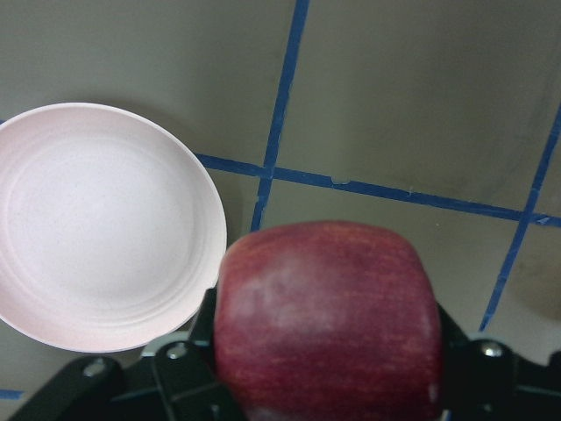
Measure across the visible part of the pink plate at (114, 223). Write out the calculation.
Actual span ≈ 19.7 cm
Opposite edges: (113, 108), (113, 351)
Span in pixels = 351 - 108 = 243 px
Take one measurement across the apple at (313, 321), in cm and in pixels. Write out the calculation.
Actual span ≈ 6.7 cm
Opposite edges: (215, 321), (438, 321)
Span in pixels = 438 - 215 = 223 px
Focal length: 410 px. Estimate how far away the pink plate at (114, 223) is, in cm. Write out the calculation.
Depth = focal length * actual span / span in pixels = 410 * 19.7 / 243 = 33.2 cm
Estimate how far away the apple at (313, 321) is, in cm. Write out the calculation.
Depth = focal length * actual span / span in pixels = 410 * 6.7 / 223 = 12.3 cm
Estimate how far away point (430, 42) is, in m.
0.328
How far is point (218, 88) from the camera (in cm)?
31.8
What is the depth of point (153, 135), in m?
0.301
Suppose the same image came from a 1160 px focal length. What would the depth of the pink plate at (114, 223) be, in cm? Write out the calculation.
Depth = focal length * actual span / span in pixels = 1160 * 19.7 / 243 = 94.0 cm
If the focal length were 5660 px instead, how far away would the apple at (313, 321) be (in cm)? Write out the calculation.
Depth = focal length * actual span / span in pixels = 5660 * 6.7 / 223 = 170.1 cm
